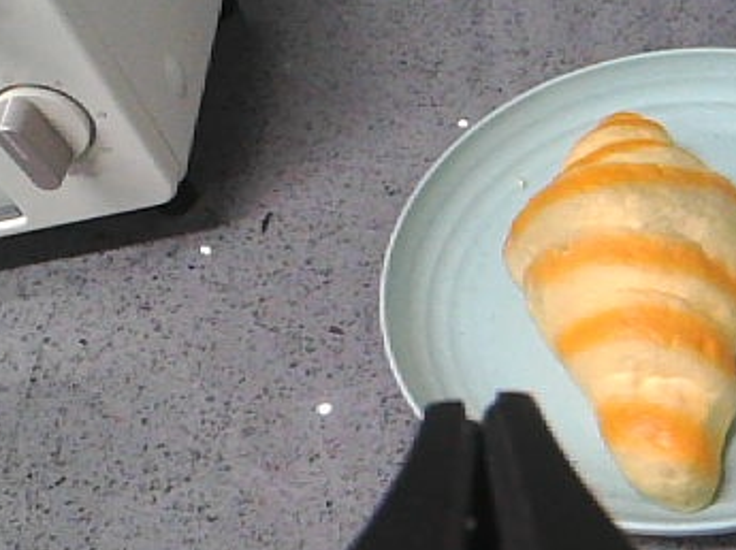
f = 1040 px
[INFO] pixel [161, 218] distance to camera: 47 cm
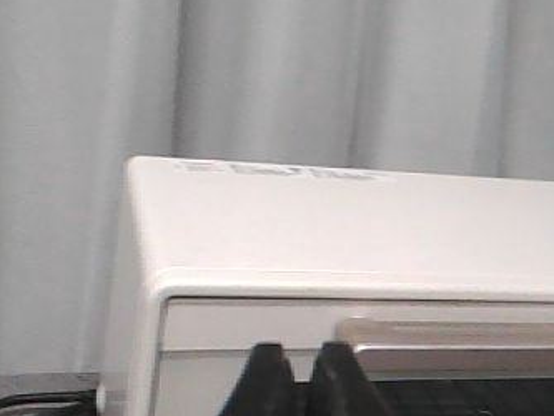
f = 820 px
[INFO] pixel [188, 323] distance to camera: 35 cm
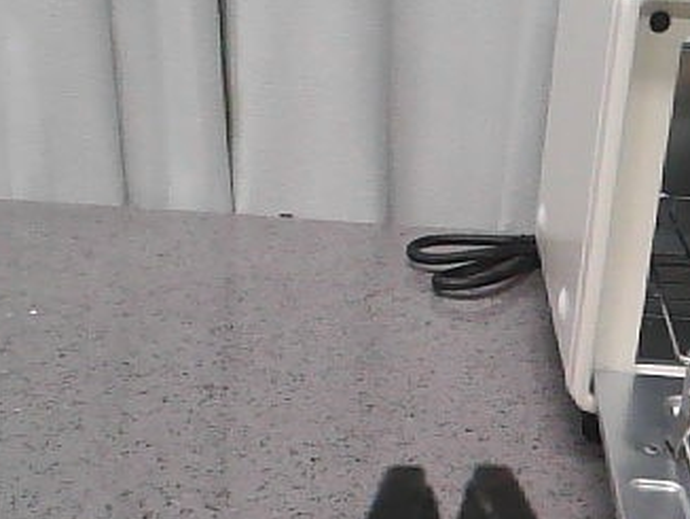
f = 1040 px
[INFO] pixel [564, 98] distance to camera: 52 cm
